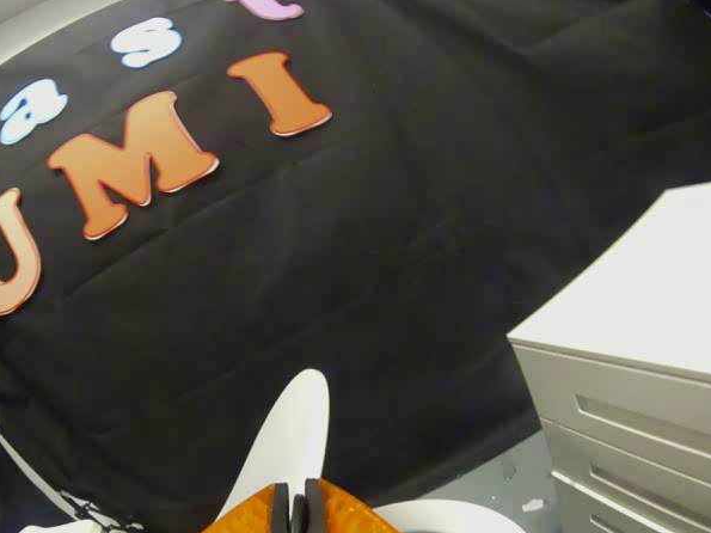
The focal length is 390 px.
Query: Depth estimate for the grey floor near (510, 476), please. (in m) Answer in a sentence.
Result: The camera sees the grey floor near (510, 476) at a depth of 0.961 meters.
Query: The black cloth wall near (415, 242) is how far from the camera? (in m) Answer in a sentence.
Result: The distance from the camera to the black cloth wall near (415, 242) is 0.976 meters.
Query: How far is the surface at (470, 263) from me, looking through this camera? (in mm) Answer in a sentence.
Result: The surface at (470, 263) lies at roughly 1010 millimeters from the camera.
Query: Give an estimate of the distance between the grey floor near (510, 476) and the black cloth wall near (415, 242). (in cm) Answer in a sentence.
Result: The straight-line distance between the grey floor near (510, 476) and the black cloth wall near (415, 242) is 84.2 centimeters.
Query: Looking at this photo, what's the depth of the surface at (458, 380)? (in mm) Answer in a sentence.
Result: The surface at (458, 380) appears at a camera distance of 1014 millimeters.
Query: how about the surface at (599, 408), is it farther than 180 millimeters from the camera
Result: Yes
